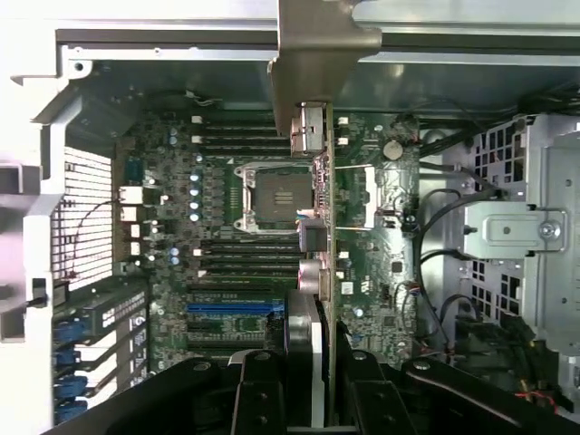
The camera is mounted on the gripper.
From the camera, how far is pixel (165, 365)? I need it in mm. 380
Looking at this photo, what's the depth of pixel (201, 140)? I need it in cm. 36.0
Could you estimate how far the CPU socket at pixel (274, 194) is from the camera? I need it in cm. 37.2
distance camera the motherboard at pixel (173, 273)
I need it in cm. 37.7
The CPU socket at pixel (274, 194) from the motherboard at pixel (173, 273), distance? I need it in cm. 13.5
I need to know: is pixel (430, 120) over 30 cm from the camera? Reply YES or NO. YES
